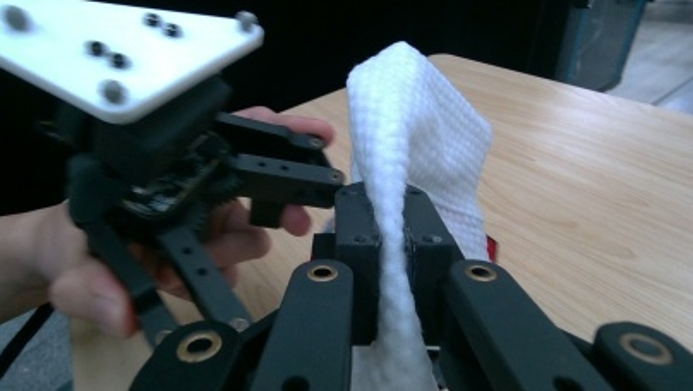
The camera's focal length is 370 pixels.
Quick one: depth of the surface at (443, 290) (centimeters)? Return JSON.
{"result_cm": 7.5}
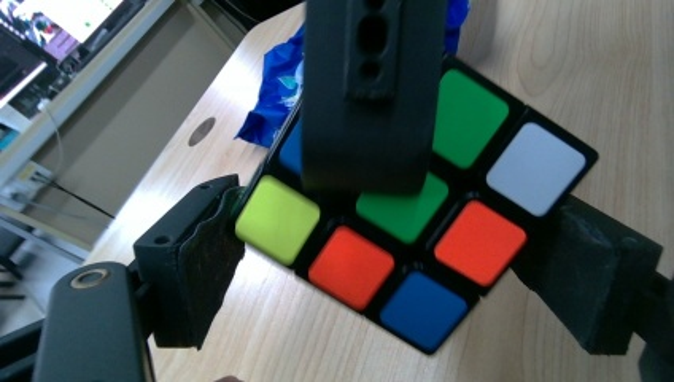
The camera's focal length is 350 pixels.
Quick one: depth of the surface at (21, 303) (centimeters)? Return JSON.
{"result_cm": 241.1}
